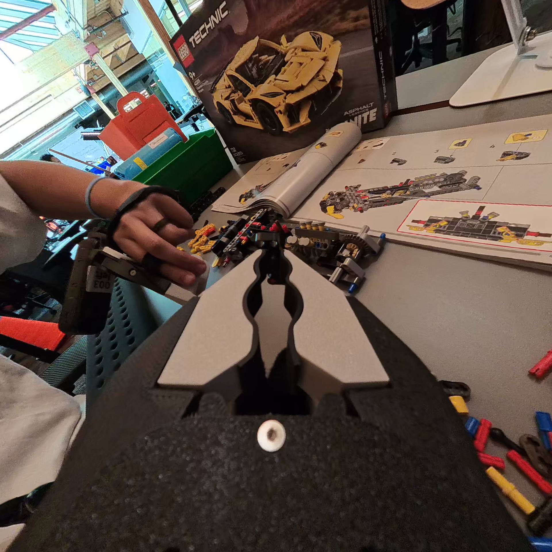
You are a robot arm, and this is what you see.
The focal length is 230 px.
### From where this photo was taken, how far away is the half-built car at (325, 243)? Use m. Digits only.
0.222

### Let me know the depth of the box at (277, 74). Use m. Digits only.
0.398

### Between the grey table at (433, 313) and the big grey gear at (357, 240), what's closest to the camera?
grey table

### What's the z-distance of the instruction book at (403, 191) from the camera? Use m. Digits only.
0.258

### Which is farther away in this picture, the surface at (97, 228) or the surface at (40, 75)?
surface at (40, 75)

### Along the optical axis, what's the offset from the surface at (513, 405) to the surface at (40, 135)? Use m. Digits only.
4.373

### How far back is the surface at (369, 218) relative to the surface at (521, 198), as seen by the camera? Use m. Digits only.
0.068

